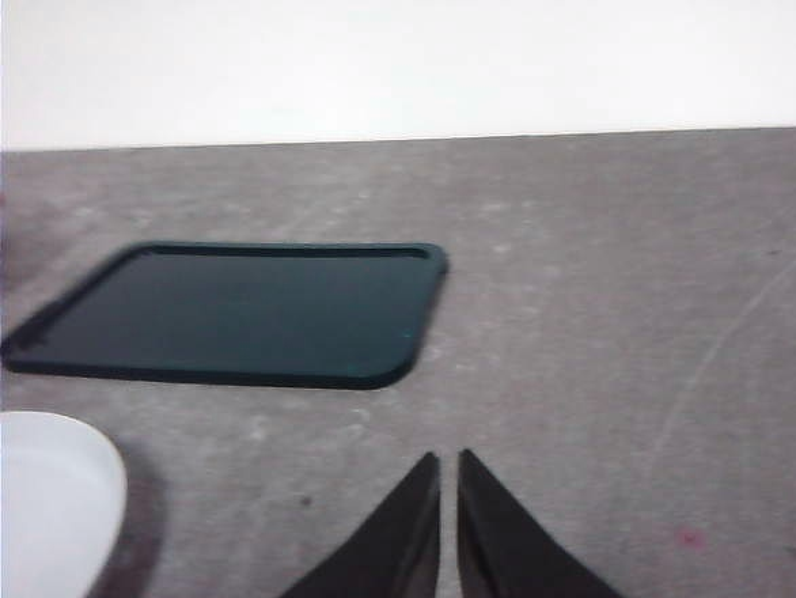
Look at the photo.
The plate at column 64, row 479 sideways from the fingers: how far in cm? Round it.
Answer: 18 centimetres left.
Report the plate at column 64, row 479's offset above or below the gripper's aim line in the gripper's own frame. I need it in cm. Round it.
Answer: 10 centimetres down.
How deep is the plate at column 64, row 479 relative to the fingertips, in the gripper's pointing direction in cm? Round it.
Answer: ~14 centimetres.
